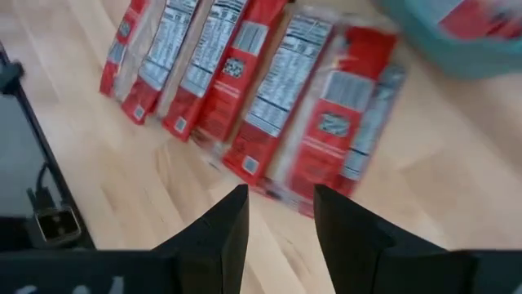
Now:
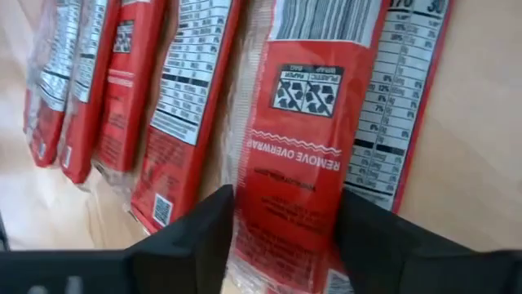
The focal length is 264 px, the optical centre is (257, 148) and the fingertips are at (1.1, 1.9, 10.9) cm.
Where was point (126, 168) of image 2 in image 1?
[224, 139]
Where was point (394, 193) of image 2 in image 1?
[360, 171]
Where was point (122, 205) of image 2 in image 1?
[201, 156]
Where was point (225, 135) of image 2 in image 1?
[290, 135]
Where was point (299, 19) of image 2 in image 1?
[336, 92]
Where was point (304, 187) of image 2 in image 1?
[327, 163]
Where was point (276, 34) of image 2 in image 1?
[324, 96]
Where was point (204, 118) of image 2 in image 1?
[283, 126]
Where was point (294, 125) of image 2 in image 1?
[326, 138]
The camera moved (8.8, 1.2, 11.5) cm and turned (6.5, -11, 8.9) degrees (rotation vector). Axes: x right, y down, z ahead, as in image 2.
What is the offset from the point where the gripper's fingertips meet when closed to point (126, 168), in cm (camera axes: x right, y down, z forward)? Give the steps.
Match in image 1: (224, 139)
Lens distortion: small
With the camera's turn undone = (224, 139) rotated by (-6.5, 11, -8.9) degrees = (276, 170)
Shift in x = 276 − 126 = 150 px
Pixels from centre = 276 − 257 = 19 px
Depth = (focal length × move right − pixels from centre × move ahead) / shift = (264 × 8.8 − 19 × 11.5) / 150 = (2323.2 − 218.5) / 150 = 2104.7 / 150 = 14.0 cm
Right of the camera = (x − centre x) × depth / focal length = (126 − 257) × 14.0 / 264 = -6.9 cm
Down from the camera = (y − centre y) × depth / focal length = (168 − 148) × 14.0 / 264 = 1.1 cm
Offset = (right, down, depth) − fingertips = (-6.9, 1.1, 14.0) − (1.1, 1.9, 10.9) = (-8.0, -0.8, 3.1) cm
Between the fingers? no
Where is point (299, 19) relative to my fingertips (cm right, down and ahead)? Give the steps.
Match in image 1: (336, 92)
Lens distortion: small
With the camera's turn undone = (336, 92) rotated by (-6.5, 11, -8.9) degrees = (385, 103)
Shift in x = 385 − 299 = 86 px
Pixels from centre = 385 − 257 = 128 px
Depth = (focal length × move right − pixels from centre × move ahead) / shift = (264 × 8.8 − 128 × 11.5) / 86 = (2323.2 − 1472) / 86 = 851.2 / 86 = 9.9 cm
Right of the camera = (x − centre x) × depth / focal length = (299 − 257) × 9.9 / 264 = 1.6 cm
Down from the camera = (y − centre y) × depth / focal length = (19 − 148) × 9.9 / 264 = -4.8 cm
Offset = (right, down, depth) − fingertips = (1.6, -4.8, 9.9) − (1.1, 1.9, 10.9) = (0.5, -6.7, -1.0) cm
Between the fingers? no
